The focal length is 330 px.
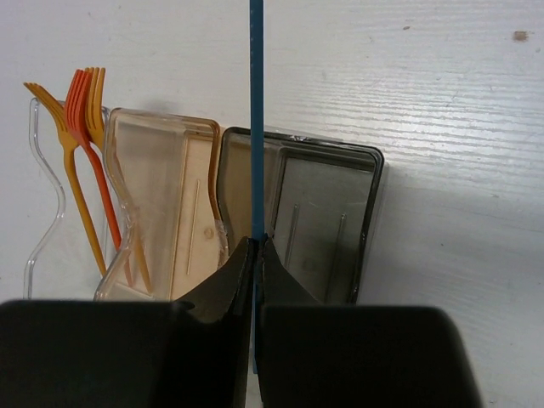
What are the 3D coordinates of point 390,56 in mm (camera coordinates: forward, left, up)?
(192, -69, 89)

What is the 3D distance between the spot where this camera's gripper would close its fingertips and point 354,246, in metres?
0.084

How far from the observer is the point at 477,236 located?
182 mm

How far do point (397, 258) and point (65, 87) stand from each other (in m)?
0.324

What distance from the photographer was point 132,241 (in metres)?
0.238

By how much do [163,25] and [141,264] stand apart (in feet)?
0.618

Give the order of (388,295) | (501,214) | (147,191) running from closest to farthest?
(501,214)
(388,295)
(147,191)

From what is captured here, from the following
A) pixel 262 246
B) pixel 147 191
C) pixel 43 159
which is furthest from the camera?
pixel 43 159

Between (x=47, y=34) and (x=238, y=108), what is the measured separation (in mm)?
226

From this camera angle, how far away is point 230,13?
0.232m

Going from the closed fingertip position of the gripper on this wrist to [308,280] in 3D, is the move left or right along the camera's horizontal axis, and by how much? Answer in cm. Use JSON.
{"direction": "right", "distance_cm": 3.1}

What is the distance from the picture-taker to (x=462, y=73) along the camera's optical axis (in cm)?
17.8

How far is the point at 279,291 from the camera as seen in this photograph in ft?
0.279

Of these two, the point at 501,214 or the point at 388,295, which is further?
the point at 388,295

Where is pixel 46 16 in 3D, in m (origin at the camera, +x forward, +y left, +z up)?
(0.311, 0.214, 0.182)

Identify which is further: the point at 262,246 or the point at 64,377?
the point at 262,246

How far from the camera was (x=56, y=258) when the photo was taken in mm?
338

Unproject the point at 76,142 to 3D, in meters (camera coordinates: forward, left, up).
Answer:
(0.231, 0.138, 0.047)

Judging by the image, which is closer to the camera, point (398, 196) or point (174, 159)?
point (398, 196)

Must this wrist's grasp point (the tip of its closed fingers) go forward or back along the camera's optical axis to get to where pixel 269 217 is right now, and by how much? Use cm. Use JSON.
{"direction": "forward", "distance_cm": 7.9}

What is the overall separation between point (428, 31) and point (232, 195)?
0.142m

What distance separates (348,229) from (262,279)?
12.7cm

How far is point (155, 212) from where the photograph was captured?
246 millimetres

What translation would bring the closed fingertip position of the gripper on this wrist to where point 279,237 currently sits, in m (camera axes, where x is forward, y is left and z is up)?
(0.082, -0.011, -0.003)

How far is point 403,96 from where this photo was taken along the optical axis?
0.191 metres

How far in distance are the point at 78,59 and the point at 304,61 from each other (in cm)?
21.9

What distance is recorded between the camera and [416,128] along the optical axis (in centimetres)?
19.0
